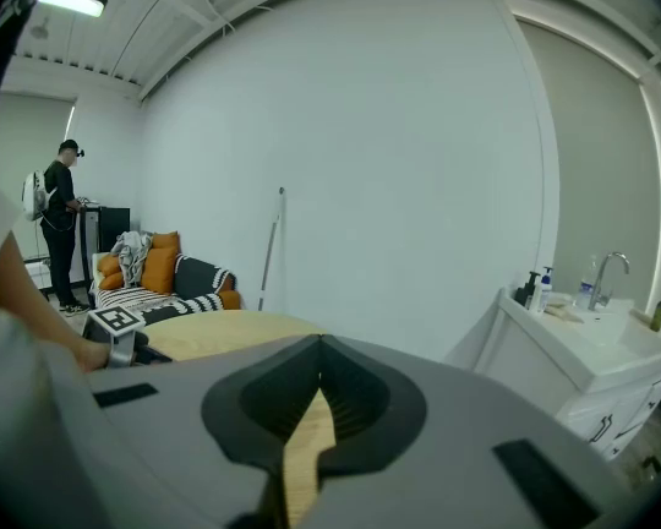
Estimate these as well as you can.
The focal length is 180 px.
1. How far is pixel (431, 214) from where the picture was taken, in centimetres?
around 61.6 centimetres
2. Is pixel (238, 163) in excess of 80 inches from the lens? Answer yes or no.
no
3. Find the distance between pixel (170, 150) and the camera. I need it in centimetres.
around 113.4 centimetres
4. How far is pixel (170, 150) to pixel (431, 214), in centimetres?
around 202.7 centimetres
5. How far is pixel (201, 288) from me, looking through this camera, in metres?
around 1.016 metres
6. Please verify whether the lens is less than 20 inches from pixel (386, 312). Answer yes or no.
no
